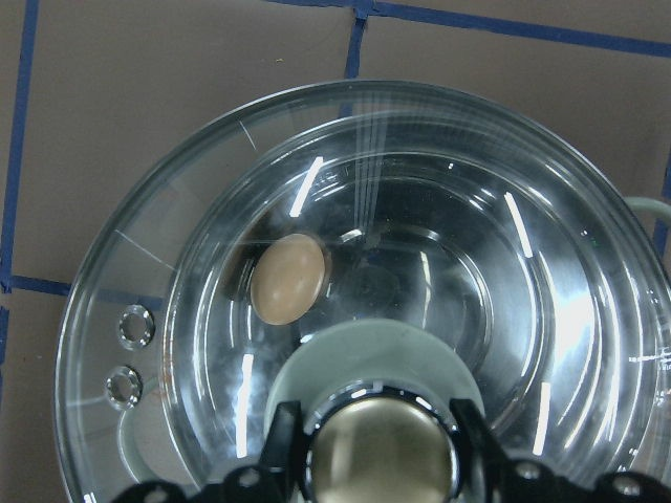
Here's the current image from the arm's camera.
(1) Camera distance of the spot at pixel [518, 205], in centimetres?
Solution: 22 centimetres
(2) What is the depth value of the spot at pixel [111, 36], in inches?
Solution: 14 inches
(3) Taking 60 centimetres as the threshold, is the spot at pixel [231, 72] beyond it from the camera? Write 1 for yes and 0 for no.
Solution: 0
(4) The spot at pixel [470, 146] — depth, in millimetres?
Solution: 210 millimetres
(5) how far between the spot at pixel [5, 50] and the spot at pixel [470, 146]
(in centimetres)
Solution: 35 centimetres
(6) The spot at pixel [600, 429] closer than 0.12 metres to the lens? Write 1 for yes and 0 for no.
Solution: 0
